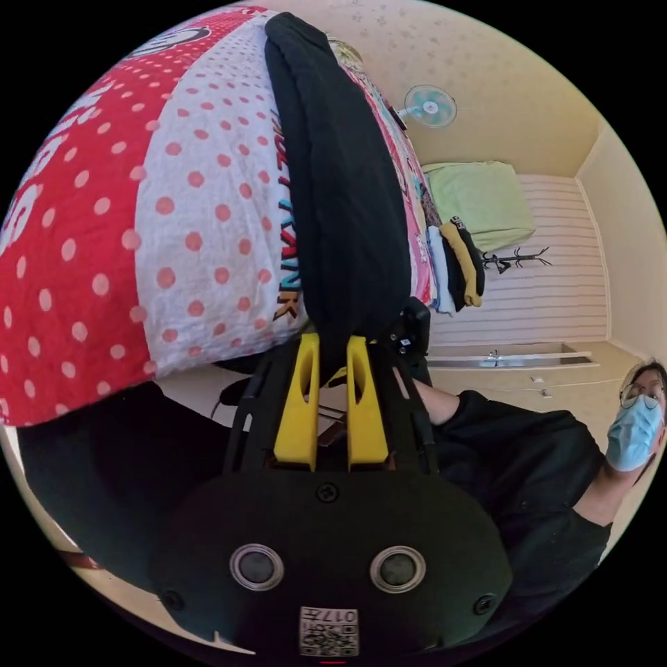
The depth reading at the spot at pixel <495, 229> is 1.275 meters.
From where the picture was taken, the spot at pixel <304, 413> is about 0.074 meters away.
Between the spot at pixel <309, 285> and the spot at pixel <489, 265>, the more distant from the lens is the spot at pixel <489, 265>.
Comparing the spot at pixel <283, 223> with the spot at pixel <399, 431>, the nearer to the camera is the spot at pixel <399, 431>.
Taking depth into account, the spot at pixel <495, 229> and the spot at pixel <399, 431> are 2.161 meters apart.
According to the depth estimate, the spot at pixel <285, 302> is 0.122 meters from the camera.
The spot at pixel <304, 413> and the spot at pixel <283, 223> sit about 0.104 meters from each other.
